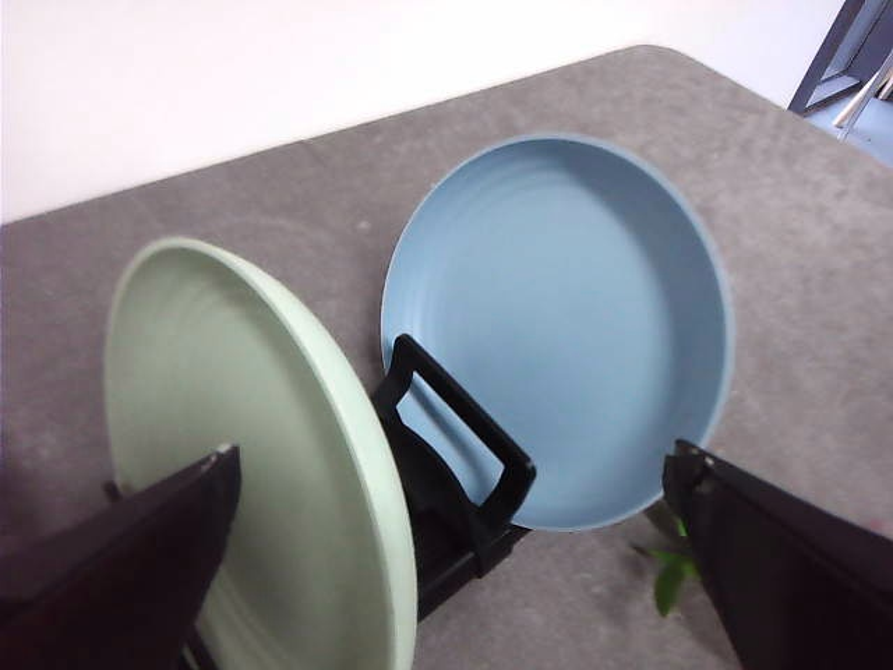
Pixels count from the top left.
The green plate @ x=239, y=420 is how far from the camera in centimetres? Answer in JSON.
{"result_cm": 24.4}
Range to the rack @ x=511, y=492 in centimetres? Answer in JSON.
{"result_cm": 31.9}
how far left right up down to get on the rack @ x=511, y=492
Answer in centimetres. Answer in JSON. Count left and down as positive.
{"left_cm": -2.7, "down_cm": 11.4}
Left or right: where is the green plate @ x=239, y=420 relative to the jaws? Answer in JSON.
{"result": "left"}
